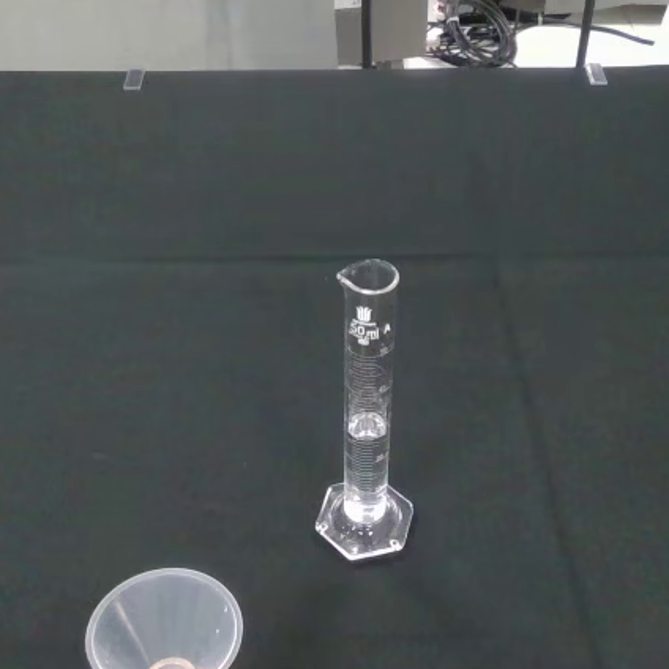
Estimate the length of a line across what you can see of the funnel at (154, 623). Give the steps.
Real size ≈ 6.3 cm
Edges: (89, 623), (242, 623)
Apparent size = 242 - 89 = 153 px
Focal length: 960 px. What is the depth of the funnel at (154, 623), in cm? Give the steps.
Distance from the camera = focal length * real size / apparent size = 960 * 6.3 / 153 = 39.5 cm
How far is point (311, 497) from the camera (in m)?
0.616
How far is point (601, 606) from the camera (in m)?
0.561
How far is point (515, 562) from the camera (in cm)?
58.3
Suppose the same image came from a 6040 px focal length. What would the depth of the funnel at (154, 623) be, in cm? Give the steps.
Distance from the camera = focal length * real size / apparent size = 6040 * 6.3 / 153 = 248.7 cm
